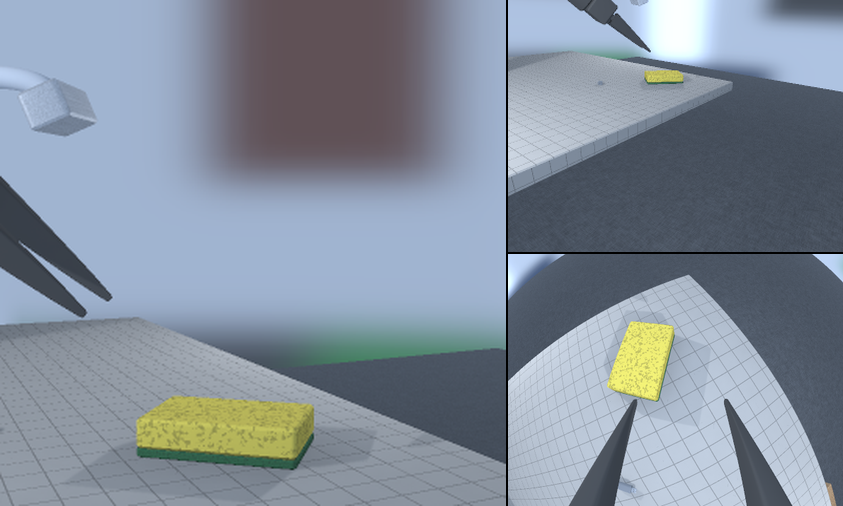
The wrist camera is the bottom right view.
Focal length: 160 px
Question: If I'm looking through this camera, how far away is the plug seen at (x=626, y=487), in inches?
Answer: Approximately 7.0 in.

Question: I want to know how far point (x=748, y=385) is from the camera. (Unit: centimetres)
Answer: About 21.6 cm from the camera.

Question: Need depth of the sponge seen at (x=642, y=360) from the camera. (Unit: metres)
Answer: It's about 0.211 m away.

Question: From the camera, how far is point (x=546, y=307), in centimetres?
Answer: Roughly 168.3 cm from the viewpoint.

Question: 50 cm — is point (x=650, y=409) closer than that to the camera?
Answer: Yes.

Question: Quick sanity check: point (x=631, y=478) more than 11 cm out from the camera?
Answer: Yes.

